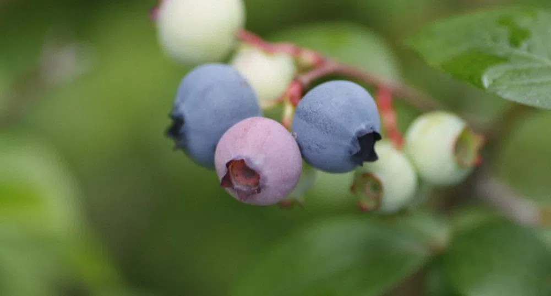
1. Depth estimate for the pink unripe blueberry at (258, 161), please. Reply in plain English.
Depth: 12.9 cm.
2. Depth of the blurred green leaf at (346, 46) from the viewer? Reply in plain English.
19.9 cm.
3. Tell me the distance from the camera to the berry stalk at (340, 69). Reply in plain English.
That's 16.0 cm.
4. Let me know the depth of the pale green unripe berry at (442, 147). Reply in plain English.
15.0 cm from the camera.
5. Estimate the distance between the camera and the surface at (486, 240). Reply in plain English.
Close to 16.9 cm.
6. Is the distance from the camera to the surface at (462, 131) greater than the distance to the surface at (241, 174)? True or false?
True.
